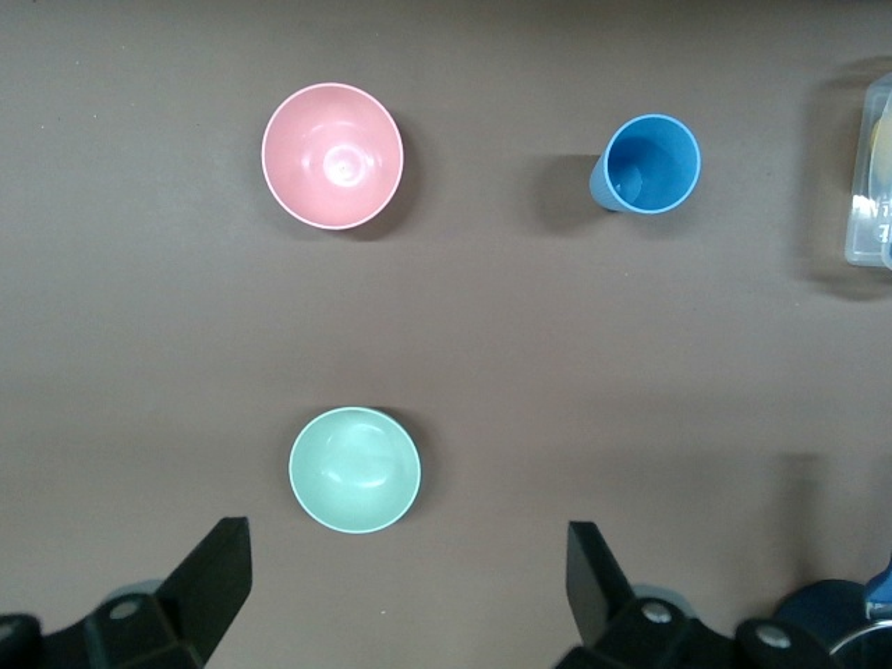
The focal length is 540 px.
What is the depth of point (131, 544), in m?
0.620
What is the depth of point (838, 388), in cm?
58.8
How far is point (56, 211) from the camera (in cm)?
57.4
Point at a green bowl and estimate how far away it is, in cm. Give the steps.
Pixel: (354, 466)
Endpoints: (289, 470), (420, 470)
Apparent size = 420 - 289 = 131 px
True size ≈ 13.6 cm
Depth = focal length · true size / apparent size = 540 · 13.6 / 131 = 56.1 cm
